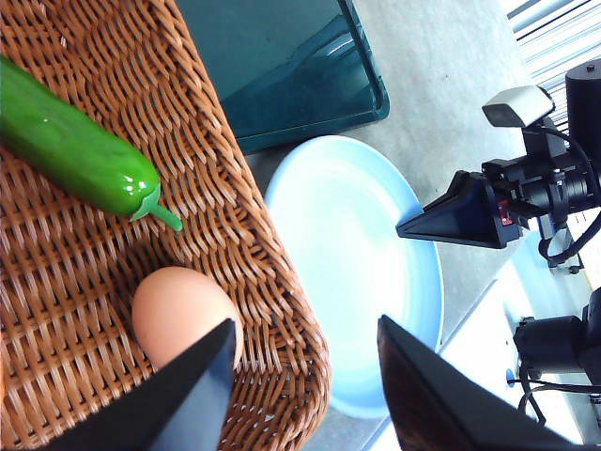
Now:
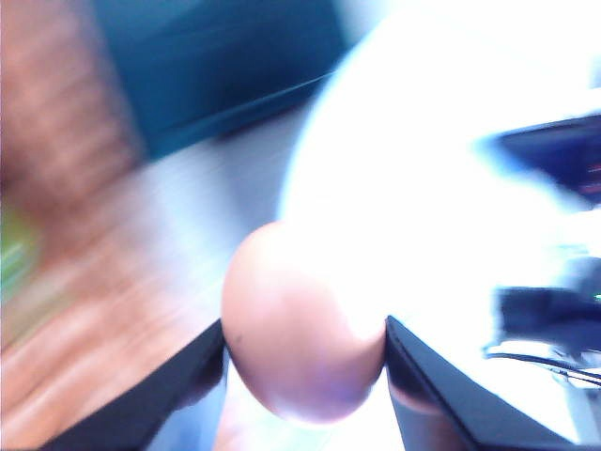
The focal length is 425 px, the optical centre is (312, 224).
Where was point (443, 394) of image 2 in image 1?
on the gripper
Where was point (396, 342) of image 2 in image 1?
on the gripper
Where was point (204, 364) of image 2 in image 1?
on the gripper
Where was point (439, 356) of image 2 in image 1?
on the gripper
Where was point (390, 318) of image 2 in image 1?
on the gripper
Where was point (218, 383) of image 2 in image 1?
on the gripper
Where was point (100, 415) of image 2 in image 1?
on the gripper
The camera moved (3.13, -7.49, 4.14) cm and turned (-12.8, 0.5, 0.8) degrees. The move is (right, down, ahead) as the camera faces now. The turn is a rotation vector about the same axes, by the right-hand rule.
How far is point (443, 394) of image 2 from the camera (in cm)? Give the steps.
In image 1: it moves with the camera, so can't triangulate
Depth by eye ≈ 8.2 cm
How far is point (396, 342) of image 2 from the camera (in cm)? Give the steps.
In image 1: it moves with the camera, so can't triangulate
Depth by eye ≈ 10.7 cm
